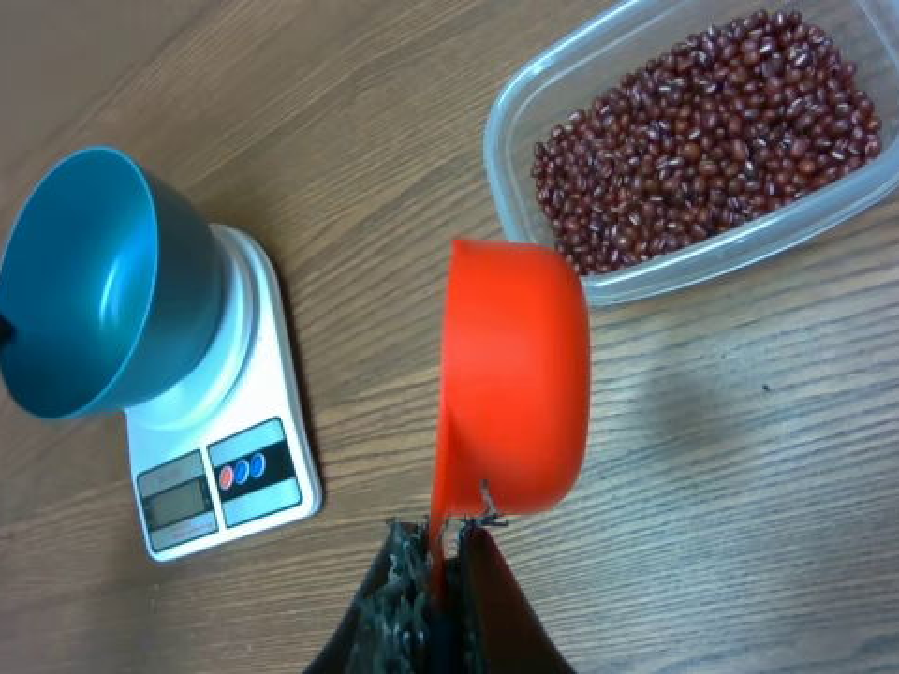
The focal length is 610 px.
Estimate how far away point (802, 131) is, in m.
0.24
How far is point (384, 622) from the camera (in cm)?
6.3
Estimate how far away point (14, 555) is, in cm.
52.4
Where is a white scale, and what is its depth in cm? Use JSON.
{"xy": [225, 480], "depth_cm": 39.0}
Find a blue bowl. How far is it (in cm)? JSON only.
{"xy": [109, 293], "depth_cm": 42.5}
